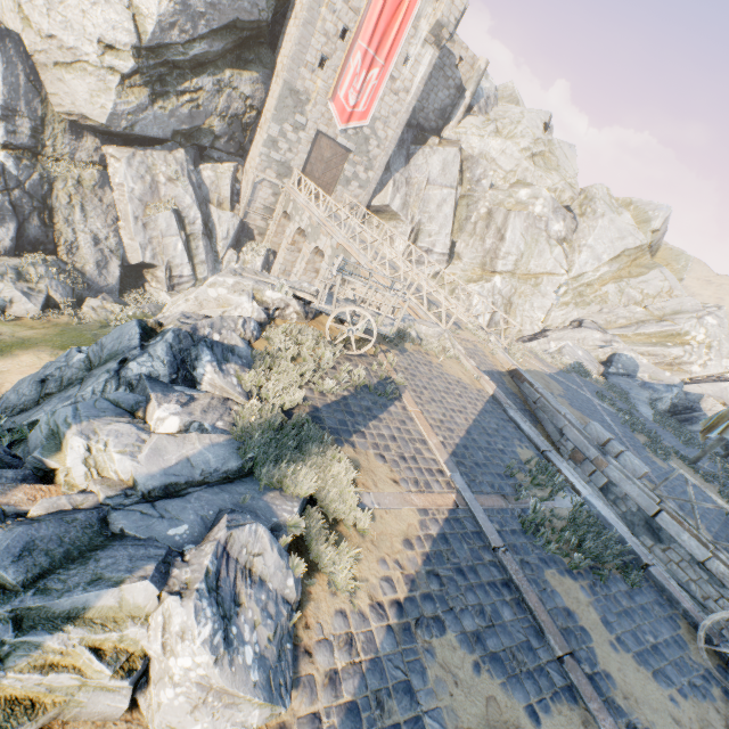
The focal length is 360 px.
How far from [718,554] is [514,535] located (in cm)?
762

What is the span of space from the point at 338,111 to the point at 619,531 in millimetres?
26707

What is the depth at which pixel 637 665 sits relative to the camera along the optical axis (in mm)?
5191

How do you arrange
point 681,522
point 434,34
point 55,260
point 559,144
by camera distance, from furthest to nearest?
point 559,144, point 434,34, point 55,260, point 681,522

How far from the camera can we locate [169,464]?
13.0 ft

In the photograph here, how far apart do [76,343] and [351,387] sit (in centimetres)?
1357

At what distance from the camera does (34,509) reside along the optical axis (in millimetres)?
3104

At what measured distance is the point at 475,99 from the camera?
3159 centimetres

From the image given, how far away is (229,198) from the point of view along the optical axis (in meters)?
24.3

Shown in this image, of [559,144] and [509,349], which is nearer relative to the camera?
[509,349]

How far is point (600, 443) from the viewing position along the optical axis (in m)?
11.8

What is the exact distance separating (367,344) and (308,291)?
2.14 metres

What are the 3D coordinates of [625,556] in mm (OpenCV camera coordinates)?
(5169, 3795, 7207)

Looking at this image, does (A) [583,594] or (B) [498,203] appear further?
(B) [498,203]

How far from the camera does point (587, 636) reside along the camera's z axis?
17.0 feet

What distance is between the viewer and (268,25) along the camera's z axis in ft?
71.2

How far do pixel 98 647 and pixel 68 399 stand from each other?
3556 millimetres

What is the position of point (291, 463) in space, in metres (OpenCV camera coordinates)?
(-0.95, 1.27, 4.71)

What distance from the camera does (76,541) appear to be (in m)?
2.94

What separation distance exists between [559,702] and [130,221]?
993 inches

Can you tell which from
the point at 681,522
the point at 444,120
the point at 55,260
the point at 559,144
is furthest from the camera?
the point at 559,144

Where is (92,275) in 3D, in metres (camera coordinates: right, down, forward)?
(-14.49, -4.77, 19.44)
